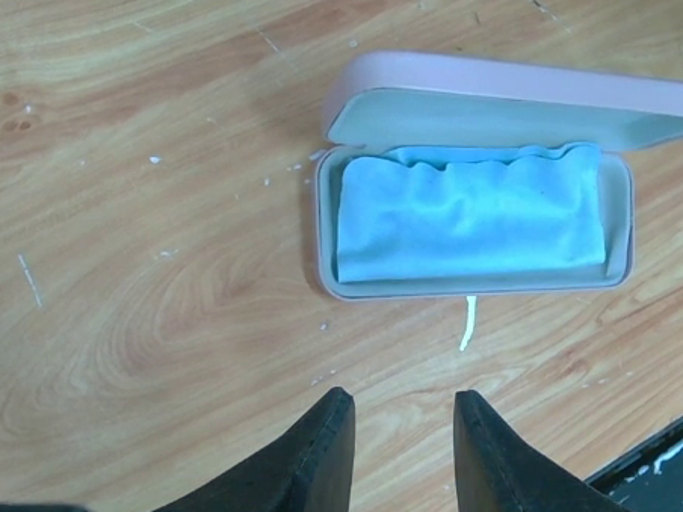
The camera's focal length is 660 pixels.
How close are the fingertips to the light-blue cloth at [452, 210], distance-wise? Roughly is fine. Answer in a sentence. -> The separation between the fingertips and the light-blue cloth at [452, 210] measures 17 cm.
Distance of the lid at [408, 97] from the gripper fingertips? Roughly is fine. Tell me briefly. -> Distance from the fingertips to the lid at [408, 97]: 12 cm.
